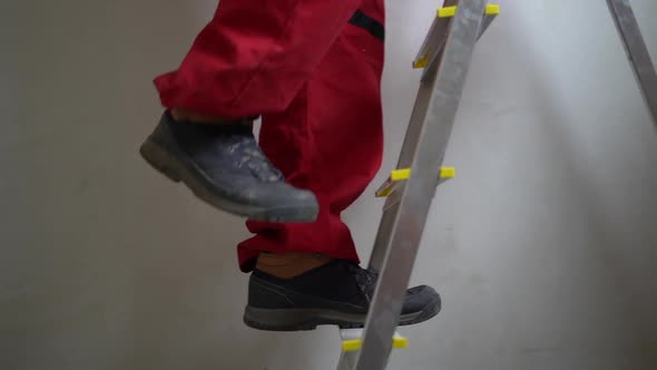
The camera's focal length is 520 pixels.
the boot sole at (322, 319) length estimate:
12 inches.
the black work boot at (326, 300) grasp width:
4 inches.
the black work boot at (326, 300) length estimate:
12 inches.
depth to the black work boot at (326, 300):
32 inches.
